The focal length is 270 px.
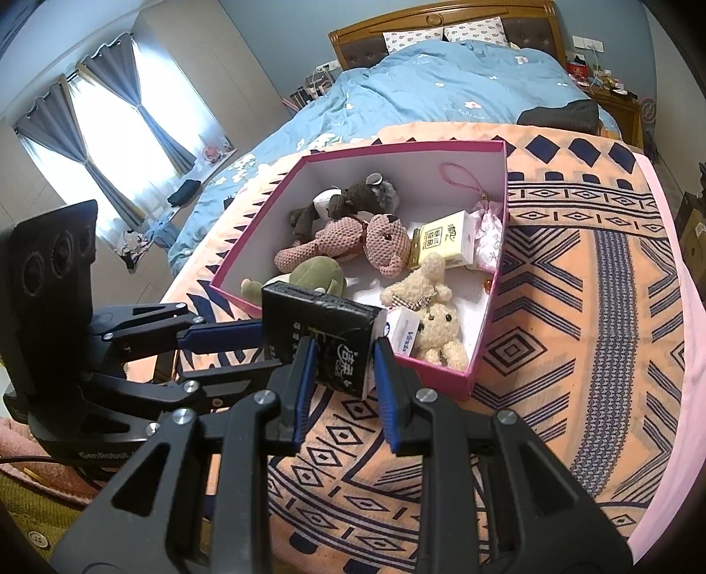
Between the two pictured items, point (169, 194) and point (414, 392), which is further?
point (169, 194)

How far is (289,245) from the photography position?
39.5cm

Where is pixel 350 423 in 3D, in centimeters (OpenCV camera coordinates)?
(0.8, 14.8, 24.6)

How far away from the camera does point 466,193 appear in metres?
0.304

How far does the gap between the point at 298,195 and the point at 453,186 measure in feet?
0.733

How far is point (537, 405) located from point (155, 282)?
235.2 cm

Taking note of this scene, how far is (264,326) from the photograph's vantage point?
0.139 metres

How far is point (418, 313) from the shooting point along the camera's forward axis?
24.3 cm

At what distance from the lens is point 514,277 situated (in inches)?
9.88

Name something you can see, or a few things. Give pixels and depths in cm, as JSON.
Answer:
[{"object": "pack", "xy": [326, 336], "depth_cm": 12.4}, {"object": "orange patterned blanket", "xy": [573, 309], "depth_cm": 19.9}, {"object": "box", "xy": [441, 377], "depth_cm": 15.4}, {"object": "cream bear", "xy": [437, 327], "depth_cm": 22.8}]

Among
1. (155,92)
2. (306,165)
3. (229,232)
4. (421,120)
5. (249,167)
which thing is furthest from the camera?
(155,92)

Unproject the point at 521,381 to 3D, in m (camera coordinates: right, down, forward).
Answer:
(0.164, 0.095, 0.195)

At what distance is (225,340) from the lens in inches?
5.66

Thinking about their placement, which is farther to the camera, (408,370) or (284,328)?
(284,328)

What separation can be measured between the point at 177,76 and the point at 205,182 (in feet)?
3.609

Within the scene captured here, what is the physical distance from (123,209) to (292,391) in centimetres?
254.8

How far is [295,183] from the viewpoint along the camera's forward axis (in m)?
0.384

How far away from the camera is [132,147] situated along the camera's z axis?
5.376 ft
